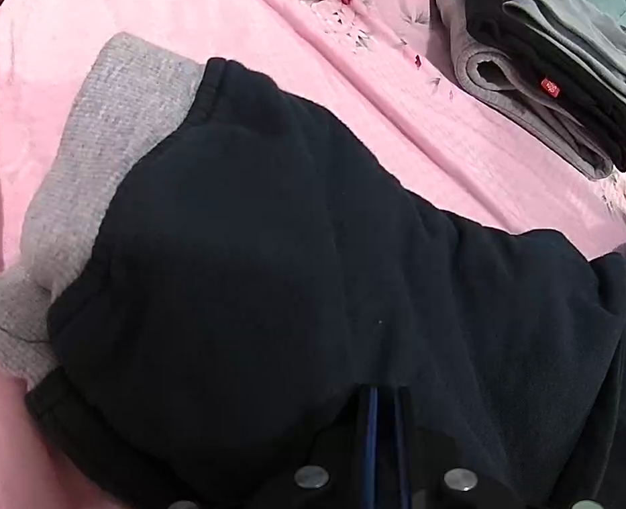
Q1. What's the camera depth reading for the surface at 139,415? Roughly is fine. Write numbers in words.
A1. nine centimetres

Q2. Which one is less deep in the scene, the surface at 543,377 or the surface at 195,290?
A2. the surface at 195,290

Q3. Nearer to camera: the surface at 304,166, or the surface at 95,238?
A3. the surface at 95,238

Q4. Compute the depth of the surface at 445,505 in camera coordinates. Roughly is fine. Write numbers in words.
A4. seven centimetres

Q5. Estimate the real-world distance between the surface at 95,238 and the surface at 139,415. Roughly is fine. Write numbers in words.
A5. five centimetres

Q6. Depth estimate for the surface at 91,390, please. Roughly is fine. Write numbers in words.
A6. nine centimetres

